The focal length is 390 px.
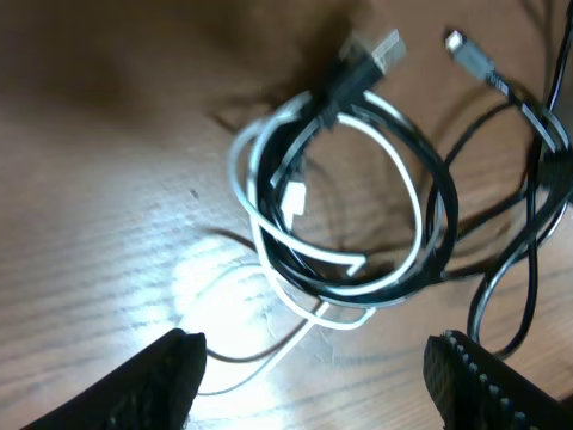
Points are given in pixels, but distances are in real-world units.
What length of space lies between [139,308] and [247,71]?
114 millimetres

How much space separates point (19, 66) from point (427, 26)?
0.167 m

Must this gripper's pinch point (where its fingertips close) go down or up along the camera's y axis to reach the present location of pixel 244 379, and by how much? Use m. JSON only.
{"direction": "down", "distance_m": 0.053}

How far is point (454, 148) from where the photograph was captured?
0.663 ft

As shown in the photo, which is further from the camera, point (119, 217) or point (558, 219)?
point (558, 219)

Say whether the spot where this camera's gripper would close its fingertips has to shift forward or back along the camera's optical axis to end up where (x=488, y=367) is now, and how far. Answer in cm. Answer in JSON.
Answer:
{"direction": "back", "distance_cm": 2.5}

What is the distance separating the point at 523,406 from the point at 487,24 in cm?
19.1

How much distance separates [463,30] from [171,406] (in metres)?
0.199

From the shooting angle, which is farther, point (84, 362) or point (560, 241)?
point (560, 241)

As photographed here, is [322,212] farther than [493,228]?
No

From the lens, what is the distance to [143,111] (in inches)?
6.11

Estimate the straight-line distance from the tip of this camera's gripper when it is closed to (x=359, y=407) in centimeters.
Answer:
17.3

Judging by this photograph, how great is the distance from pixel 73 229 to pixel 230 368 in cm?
10.1

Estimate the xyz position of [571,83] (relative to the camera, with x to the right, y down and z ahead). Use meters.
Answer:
(0.167, -0.077, 0.212)

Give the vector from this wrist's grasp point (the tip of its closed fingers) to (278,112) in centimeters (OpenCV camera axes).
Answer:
(-1.0, -7.7, 7.0)

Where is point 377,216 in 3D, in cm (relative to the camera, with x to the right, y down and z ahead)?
(4.8, 0.1, 20.1)

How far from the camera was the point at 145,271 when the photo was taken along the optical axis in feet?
0.571

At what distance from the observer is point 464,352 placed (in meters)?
0.078

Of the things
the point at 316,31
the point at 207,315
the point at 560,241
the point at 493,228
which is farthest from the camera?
the point at 560,241

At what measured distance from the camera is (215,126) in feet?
0.539

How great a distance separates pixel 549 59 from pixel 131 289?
24.6 centimetres

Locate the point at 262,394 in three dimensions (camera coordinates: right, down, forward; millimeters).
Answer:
(-13, 99, 214)

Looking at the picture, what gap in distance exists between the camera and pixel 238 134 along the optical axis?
168 mm

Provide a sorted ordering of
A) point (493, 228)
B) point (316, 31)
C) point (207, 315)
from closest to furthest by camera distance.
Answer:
1. point (316, 31)
2. point (207, 315)
3. point (493, 228)

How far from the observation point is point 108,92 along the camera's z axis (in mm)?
150

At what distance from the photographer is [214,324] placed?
192 mm

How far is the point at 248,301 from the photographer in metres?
0.193
